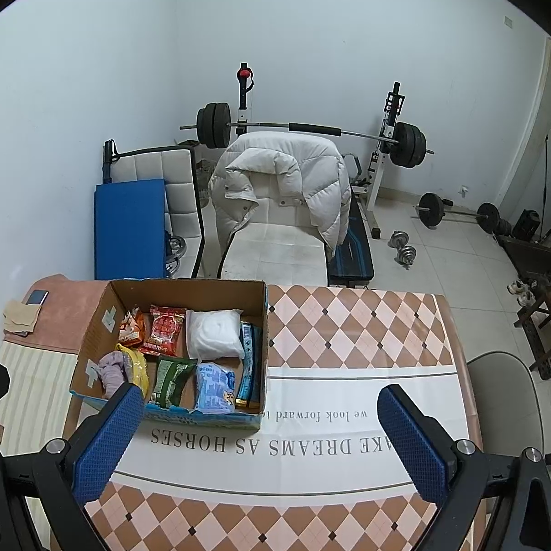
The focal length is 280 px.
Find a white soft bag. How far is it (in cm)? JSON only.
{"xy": [213, 335], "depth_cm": 52.5}
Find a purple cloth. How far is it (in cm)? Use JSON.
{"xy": [114, 371], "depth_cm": 48.9}
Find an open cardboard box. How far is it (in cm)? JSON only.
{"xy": [97, 327], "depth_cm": 50.7}
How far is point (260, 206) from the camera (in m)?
1.231
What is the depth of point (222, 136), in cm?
157.1
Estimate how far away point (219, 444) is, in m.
0.467
